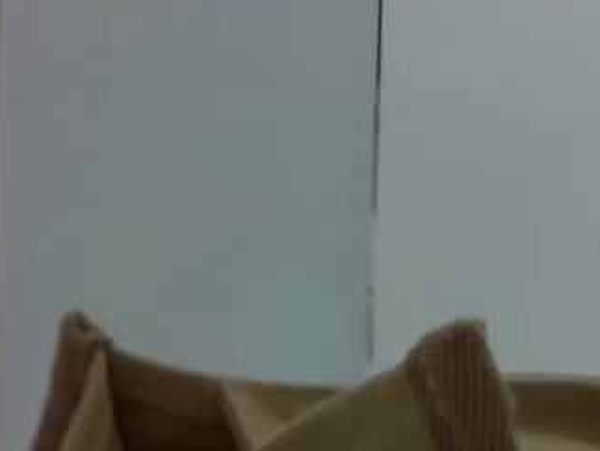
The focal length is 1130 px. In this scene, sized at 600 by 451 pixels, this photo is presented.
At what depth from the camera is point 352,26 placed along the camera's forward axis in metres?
0.90

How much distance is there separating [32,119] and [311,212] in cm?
30.3

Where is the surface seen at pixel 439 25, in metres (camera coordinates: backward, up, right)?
(-0.901, 0.155, 0.108)

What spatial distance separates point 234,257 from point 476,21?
280mm

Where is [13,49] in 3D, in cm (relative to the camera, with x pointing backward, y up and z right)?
(-56.7, 8.7, -14.2)

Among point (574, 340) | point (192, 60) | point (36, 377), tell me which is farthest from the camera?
point (574, 340)

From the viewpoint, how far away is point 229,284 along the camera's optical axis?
765 millimetres

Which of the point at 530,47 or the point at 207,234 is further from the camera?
the point at 530,47

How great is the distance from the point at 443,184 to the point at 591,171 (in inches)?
4.33

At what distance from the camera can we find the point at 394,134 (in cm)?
90.2

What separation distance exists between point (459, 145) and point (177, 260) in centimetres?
28.0

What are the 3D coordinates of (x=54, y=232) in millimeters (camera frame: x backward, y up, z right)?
(-605, -4, -132)

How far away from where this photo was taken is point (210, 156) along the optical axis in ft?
2.44

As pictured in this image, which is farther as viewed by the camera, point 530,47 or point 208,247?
point 530,47

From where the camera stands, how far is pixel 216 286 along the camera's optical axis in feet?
2.46

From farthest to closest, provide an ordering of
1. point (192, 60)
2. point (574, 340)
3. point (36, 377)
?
point (574, 340) > point (192, 60) > point (36, 377)

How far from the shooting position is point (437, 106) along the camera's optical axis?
0.90 metres

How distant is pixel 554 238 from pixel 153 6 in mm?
360

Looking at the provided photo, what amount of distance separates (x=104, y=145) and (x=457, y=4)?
36.8 centimetres

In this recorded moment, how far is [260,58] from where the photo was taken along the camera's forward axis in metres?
0.80

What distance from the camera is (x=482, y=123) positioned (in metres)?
0.89

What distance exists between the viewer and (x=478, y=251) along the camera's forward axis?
876 millimetres

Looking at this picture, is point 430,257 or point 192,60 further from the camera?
point 430,257
